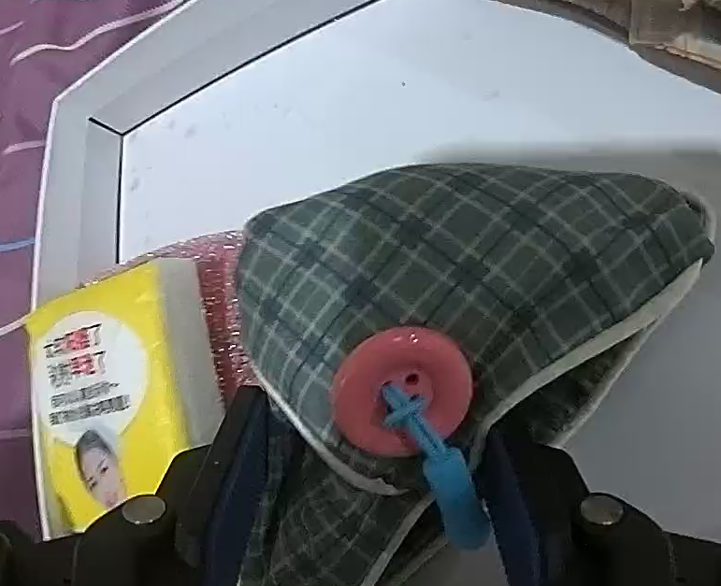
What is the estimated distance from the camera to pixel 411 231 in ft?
0.341

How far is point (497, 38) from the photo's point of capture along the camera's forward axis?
152 millimetres

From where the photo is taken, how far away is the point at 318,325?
0.350 feet

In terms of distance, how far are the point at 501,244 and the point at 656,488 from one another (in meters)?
0.068

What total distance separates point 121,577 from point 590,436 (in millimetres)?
101

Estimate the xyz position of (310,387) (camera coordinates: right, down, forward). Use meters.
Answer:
(-0.009, 0.017, 0.104)

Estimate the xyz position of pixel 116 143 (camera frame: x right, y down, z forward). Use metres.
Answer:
(-0.104, -0.062, 0.223)

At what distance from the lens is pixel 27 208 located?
0.213 m

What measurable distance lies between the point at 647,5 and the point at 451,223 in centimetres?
8.1

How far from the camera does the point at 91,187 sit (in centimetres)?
20.7

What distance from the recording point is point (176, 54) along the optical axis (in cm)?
18.7

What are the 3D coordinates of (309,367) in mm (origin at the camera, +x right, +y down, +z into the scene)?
(-9, 14, 106)

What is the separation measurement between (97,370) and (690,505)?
149 millimetres

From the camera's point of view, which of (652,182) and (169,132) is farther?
(169,132)

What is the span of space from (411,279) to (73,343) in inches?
3.98

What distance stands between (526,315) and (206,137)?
0.149m

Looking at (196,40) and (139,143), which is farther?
(139,143)

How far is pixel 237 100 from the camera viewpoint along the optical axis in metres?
0.196

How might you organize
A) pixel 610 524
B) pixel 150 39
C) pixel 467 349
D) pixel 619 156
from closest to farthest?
pixel 610 524, pixel 467 349, pixel 619 156, pixel 150 39

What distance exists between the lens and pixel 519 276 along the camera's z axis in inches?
3.71

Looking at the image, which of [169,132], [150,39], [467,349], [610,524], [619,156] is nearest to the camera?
[610,524]

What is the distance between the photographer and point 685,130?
0.401 feet

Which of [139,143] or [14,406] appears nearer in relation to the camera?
[14,406]
